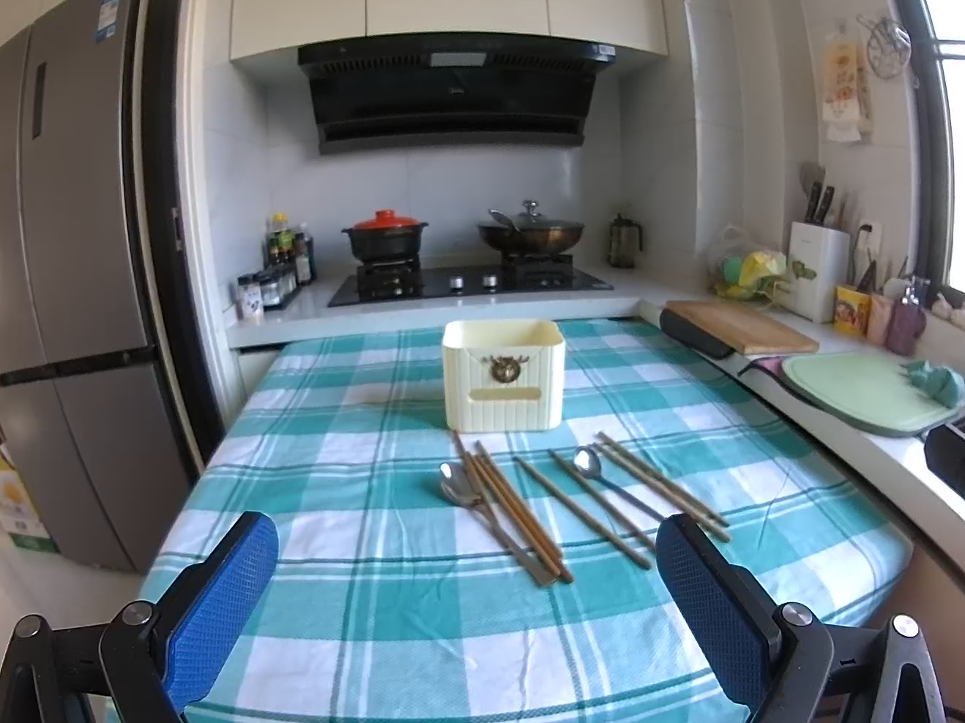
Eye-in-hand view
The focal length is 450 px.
true width of the cream utensil holder at <502, 367>: 16 centimetres
estimated 3D distance, the cream utensil holder at <502, 367> to the metal spoon at <587, 463>: 16 centimetres
